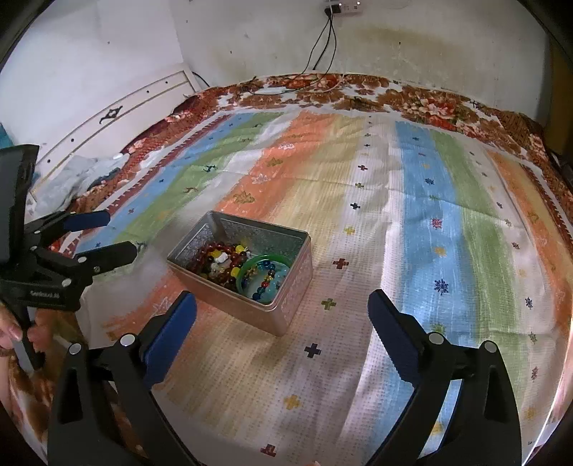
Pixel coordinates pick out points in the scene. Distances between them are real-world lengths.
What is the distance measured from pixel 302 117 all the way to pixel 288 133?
131mm

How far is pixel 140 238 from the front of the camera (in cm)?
34.9

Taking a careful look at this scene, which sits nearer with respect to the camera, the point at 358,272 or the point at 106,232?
the point at 358,272

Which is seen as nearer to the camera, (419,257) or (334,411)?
(334,411)

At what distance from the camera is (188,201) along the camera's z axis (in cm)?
40.6

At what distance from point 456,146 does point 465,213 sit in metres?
0.332

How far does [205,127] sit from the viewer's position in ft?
2.396

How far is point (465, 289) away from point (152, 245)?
0.486 metres

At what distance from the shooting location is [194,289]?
233mm

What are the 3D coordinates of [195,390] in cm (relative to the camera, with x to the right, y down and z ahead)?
(-9.2, 16.0, 17.1)

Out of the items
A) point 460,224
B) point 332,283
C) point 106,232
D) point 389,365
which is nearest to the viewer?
point 389,365

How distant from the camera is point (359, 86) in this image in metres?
0.765

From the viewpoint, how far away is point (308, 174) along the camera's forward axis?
1.370 feet

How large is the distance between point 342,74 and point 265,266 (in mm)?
1010

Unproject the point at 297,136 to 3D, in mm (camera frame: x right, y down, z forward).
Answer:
(32, -260, 546)

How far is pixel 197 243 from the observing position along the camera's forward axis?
267mm

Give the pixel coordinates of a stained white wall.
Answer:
[429, 47]

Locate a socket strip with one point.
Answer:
(341, 7)

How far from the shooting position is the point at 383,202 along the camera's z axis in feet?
1.100
